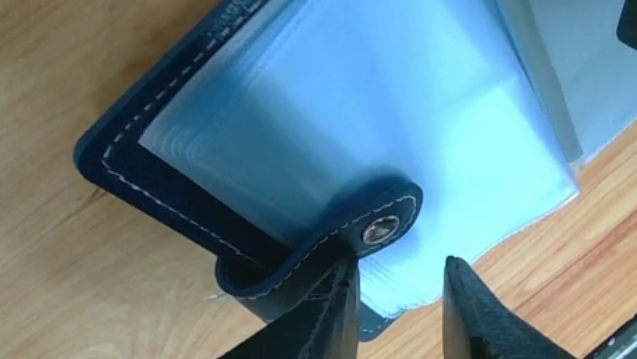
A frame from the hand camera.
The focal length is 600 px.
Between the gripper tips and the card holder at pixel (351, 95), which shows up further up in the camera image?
the card holder at pixel (351, 95)

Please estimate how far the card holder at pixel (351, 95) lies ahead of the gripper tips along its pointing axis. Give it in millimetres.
11 millimetres

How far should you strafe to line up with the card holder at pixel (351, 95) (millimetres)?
9 millimetres left

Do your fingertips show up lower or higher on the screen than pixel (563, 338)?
higher

